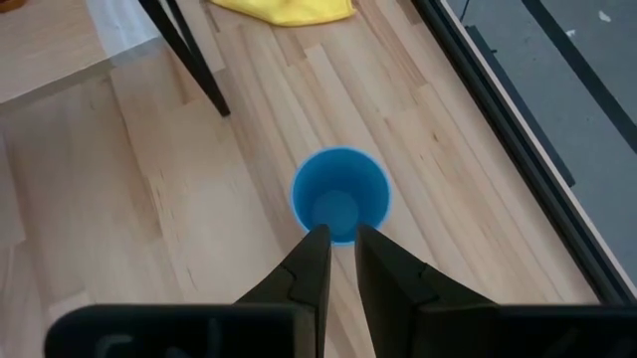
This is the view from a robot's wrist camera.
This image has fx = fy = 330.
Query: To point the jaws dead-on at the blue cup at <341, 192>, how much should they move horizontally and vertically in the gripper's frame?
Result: 0.018 meters right, 0.082 meters down.
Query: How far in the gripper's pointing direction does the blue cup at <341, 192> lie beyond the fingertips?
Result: 0.234 meters.
